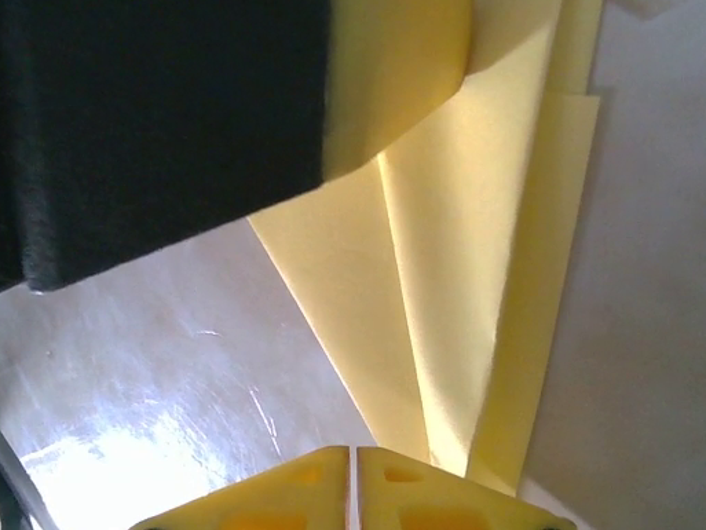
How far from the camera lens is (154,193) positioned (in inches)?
2.27

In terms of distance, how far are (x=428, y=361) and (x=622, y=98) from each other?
0.057 metres

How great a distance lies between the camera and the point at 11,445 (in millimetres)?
281

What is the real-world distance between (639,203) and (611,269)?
1.1cm

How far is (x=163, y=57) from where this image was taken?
0.053 metres

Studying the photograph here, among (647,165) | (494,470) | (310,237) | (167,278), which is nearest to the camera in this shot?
(647,165)

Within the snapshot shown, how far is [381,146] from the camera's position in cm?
7.0

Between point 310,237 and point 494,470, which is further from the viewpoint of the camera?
point 310,237

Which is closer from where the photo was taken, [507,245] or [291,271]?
[507,245]

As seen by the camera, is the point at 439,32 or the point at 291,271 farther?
the point at 291,271

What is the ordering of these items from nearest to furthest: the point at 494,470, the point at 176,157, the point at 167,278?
1. the point at 176,157
2. the point at 494,470
3. the point at 167,278

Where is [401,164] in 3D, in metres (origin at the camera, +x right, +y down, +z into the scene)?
(0.009, -0.019, 0.103)

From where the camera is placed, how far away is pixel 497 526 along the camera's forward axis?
64 millimetres

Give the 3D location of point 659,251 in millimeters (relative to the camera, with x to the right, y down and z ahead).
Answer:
(45, -2, 78)

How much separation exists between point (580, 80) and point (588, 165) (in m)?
0.013

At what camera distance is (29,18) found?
48 millimetres

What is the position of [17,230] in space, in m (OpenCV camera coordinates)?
(-0.036, -0.004, 0.058)

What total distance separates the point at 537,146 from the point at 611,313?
2.9 cm

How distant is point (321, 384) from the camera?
0.127 m

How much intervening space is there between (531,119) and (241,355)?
0.312ft

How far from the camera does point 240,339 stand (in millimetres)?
144

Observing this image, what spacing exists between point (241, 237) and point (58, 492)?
0.638 ft

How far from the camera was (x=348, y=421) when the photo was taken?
0.406 feet
